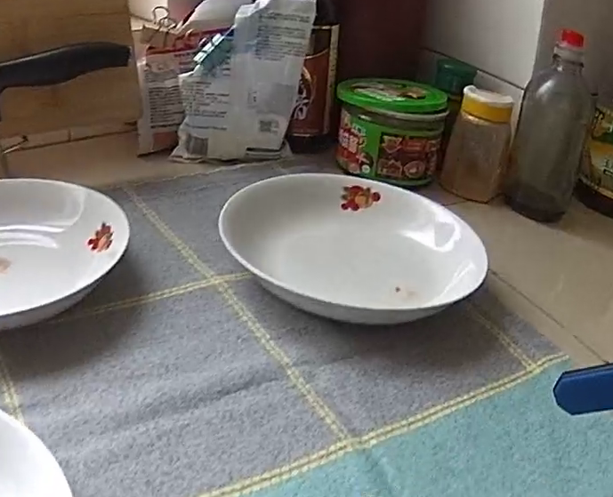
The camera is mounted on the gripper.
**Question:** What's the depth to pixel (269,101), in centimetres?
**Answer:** Looks like 59.4 cm.

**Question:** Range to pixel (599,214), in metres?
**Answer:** Somewhere near 0.644 m.

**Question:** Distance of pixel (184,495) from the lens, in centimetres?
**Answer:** I'd say 27.6 cm.

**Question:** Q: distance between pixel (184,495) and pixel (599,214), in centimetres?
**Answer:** Around 53.6 cm, point to point.

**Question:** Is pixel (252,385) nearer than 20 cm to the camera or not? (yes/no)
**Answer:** No.

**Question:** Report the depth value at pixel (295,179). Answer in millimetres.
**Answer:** I'd say 509 mm.

